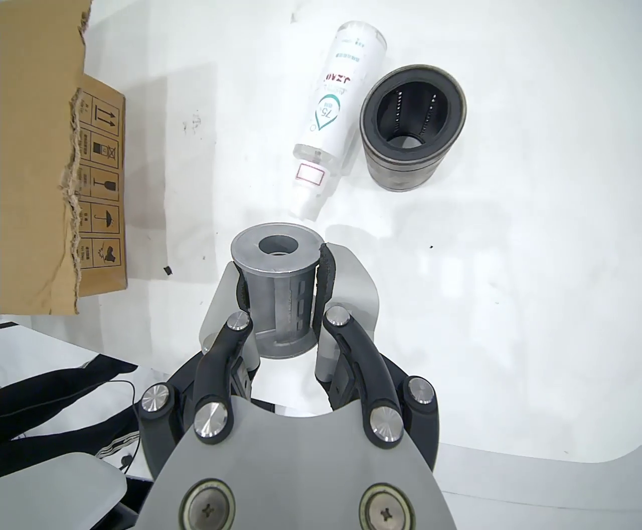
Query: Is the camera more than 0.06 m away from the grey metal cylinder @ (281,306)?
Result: yes
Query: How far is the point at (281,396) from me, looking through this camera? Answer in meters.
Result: approximately 0.230 m
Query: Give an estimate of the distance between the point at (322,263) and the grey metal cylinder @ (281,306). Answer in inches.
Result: approximately 1.1 in
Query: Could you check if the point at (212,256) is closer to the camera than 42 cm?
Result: yes
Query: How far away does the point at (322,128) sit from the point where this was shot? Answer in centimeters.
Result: approximately 16.1 cm
